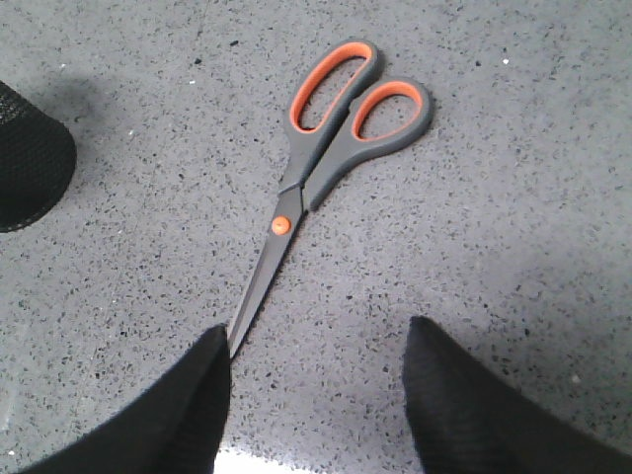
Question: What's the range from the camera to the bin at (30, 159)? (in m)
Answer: Roughly 0.292 m

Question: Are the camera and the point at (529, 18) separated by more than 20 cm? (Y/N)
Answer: Y

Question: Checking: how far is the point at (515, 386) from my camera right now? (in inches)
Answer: Roughly 8.7 in

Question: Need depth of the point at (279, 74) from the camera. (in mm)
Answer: Roughly 306 mm

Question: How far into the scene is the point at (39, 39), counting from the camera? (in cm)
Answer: Roughly 35.5 cm

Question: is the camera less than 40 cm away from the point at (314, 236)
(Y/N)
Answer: Y

